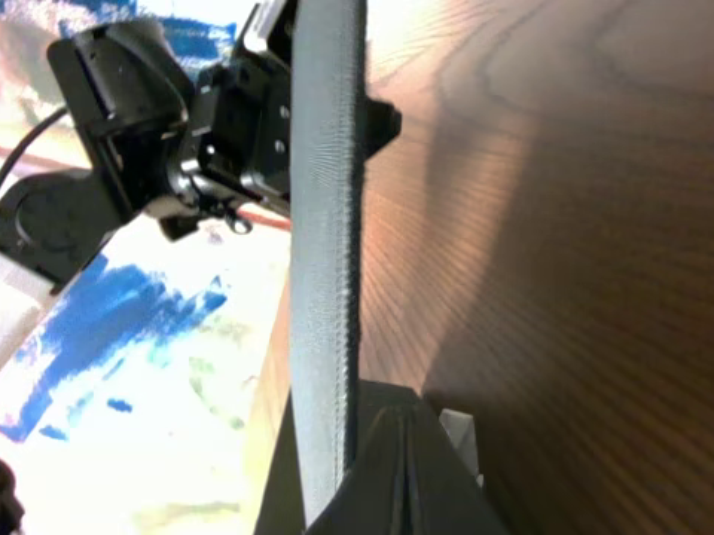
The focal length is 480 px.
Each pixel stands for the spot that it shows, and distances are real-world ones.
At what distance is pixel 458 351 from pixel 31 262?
262 millimetres

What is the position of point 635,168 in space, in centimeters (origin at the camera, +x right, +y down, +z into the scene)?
(10.5, -3.7, 17.2)

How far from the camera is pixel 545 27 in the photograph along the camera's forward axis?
25.7 centimetres

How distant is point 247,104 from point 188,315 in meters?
1.022

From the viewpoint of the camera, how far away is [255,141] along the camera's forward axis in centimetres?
27.6

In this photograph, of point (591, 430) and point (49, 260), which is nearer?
point (591, 430)

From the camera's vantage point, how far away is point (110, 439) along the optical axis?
1.269 m

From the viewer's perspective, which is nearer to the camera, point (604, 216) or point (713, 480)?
point (713, 480)

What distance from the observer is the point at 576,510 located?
0.538ft

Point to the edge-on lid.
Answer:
(325, 223)

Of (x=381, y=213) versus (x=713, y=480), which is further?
(x=381, y=213)

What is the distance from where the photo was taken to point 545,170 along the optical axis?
228mm

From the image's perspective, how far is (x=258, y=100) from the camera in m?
0.276

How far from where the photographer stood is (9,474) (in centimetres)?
42.1

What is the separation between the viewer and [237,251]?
3.899 ft

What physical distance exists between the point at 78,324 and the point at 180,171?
1.051m

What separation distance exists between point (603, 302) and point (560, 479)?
6.9 centimetres

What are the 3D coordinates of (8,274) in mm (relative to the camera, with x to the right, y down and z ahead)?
(-209, 4, 307)
